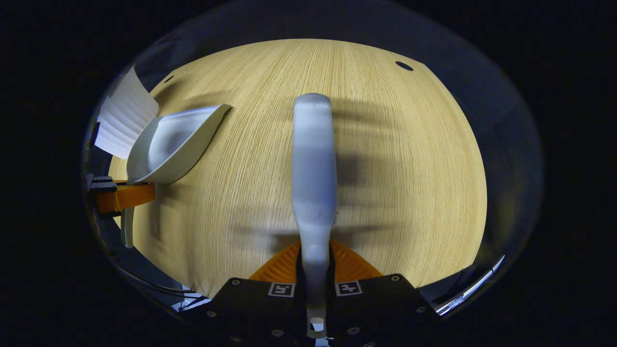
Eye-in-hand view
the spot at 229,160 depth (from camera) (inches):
6
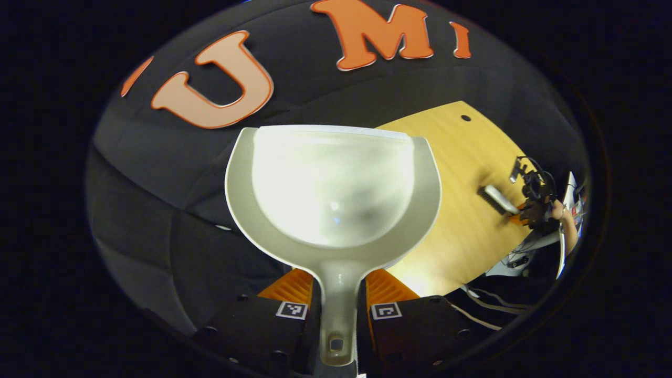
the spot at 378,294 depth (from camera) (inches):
3
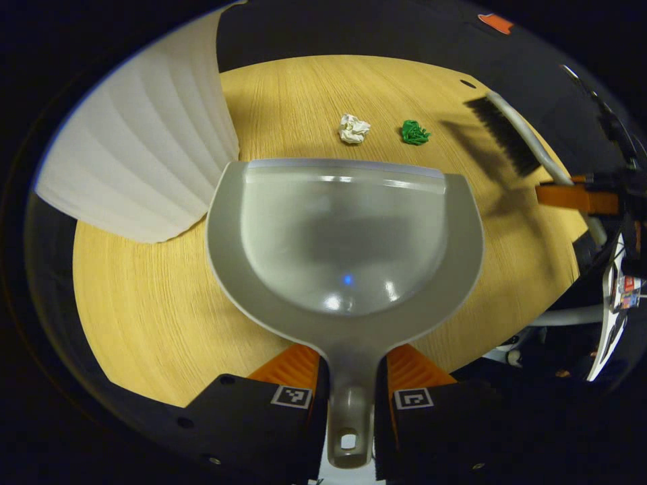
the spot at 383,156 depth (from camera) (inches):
7
